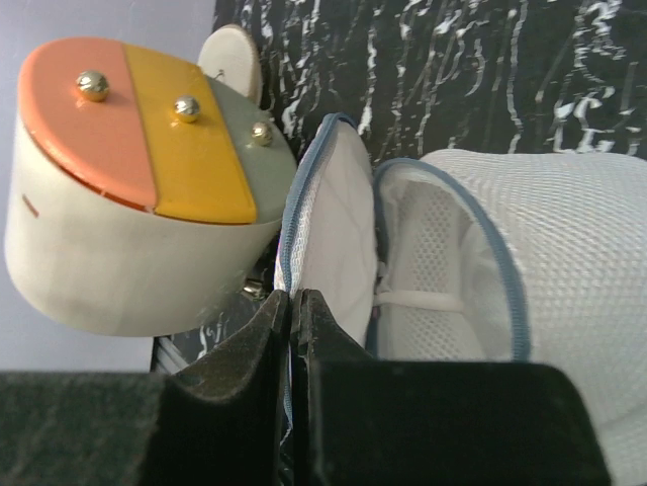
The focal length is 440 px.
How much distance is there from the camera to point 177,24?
684 mm

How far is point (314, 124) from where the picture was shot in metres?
0.458

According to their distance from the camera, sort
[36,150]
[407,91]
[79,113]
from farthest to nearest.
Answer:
[407,91] > [79,113] > [36,150]

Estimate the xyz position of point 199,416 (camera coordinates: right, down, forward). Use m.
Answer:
(-0.010, 0.015, 0.036)

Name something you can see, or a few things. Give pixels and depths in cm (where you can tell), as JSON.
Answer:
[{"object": "lid", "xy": [333, 233]}, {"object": "bag", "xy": [595, 273]}, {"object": "cream drum toy", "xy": [141, 192], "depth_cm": 29.4}]

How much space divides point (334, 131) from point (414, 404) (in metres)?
0.165

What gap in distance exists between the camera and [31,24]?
57.0 cm

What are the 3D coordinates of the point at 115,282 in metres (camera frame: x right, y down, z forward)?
(-0.166, 0.032, 0.347)

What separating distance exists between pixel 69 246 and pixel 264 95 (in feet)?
1.019

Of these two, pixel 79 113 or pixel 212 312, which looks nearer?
pixel 79 113

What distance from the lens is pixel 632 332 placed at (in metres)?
0.140

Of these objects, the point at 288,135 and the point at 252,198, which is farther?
the point at 288,135

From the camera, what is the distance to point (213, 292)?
0.411 meters

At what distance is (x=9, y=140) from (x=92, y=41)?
294 millimetres

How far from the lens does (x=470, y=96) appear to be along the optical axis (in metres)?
0.317

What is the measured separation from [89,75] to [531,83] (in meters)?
0.310

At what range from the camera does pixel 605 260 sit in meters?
0.143

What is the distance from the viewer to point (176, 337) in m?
0.712
